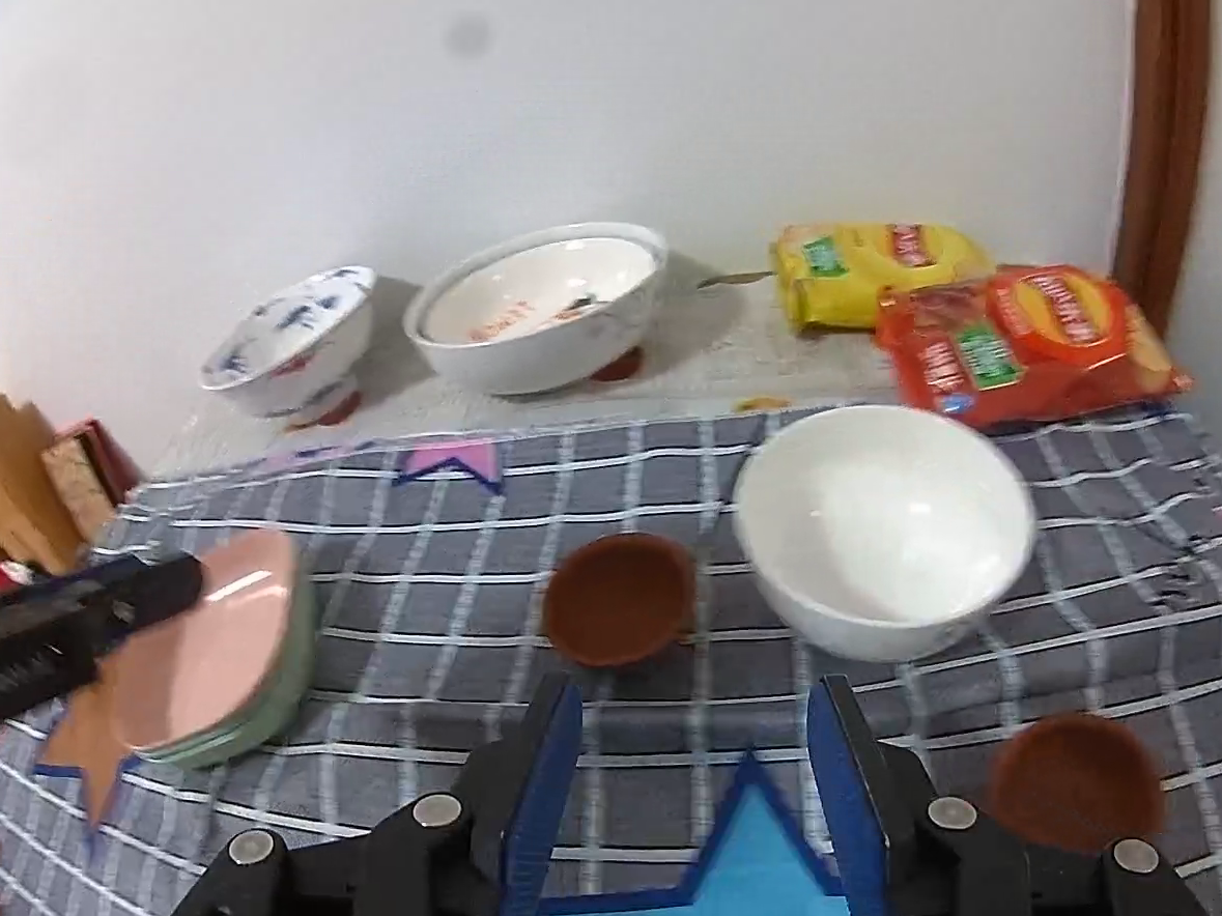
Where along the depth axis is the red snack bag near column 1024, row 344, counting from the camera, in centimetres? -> Depth: 32.3 centimetres.
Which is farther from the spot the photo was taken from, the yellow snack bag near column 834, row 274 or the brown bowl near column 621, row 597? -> The yellow snack bag is deeper.
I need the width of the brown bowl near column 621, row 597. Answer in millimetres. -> I'd say 68 millimetres.
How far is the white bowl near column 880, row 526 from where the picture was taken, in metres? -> The depth is 0.288 metres.
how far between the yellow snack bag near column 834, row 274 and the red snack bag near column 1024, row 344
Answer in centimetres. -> It comes to 14.5 centimetres.
